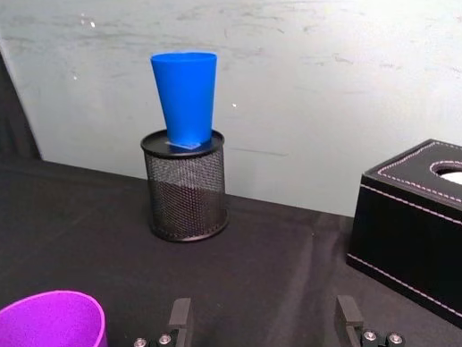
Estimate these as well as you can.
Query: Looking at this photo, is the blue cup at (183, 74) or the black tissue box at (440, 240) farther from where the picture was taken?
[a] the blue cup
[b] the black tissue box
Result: a
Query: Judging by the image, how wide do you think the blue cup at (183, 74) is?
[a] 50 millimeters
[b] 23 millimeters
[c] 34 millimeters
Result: a
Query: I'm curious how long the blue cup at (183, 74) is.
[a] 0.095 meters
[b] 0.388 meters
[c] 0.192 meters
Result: a
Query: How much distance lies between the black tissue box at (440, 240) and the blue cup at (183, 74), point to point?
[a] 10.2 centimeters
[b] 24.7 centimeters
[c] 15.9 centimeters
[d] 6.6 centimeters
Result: b
